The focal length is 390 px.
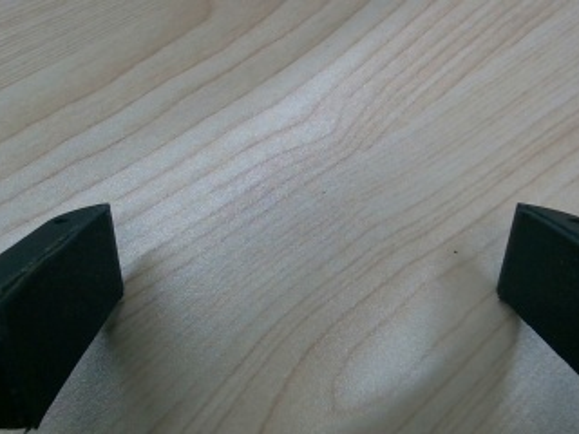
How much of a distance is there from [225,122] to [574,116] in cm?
9.9

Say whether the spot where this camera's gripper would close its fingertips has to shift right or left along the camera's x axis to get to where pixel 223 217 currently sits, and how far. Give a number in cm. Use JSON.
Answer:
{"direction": "left", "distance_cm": 2.3}

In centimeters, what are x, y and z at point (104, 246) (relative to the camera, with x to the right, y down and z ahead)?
(-3.5, 0.6, 7.3)

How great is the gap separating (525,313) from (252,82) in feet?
0.294

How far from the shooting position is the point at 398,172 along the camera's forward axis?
10.4 cm

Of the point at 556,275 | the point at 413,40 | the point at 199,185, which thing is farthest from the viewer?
the point at 413,40

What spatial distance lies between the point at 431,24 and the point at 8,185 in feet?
0.436

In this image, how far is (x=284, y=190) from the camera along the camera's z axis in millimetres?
100

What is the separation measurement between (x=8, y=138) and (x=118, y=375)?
2.83 inches

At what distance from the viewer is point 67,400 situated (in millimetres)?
79

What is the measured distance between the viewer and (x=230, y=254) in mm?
93

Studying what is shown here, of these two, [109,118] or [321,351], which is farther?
[109,118]

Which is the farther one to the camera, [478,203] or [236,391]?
[478,203]

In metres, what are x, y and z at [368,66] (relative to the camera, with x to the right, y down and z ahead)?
(0.024, -0.045, 0.119)

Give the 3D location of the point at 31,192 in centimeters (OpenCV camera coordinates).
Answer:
(-6.6, -0.6, 9.7)

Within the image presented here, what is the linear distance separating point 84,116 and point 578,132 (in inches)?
5.43

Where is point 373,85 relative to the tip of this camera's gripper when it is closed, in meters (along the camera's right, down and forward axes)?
(0.018, -0.040, 0.004)

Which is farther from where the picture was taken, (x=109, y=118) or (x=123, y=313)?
(x=109, y=118)

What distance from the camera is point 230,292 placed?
89 mm

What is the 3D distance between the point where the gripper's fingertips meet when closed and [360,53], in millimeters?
55

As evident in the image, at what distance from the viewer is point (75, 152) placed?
0.103 m

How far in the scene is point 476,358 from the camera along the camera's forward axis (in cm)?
8.5

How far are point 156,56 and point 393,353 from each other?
4.14 inches

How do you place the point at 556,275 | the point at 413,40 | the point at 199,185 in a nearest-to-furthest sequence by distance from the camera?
the point at 556,275 → the point at 199,185 → the point at 413,40

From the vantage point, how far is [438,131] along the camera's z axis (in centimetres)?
11.0

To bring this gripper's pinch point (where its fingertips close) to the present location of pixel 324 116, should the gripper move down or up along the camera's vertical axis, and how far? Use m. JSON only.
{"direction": "up", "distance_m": 0.030}

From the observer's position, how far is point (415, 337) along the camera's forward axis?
87 millimetres
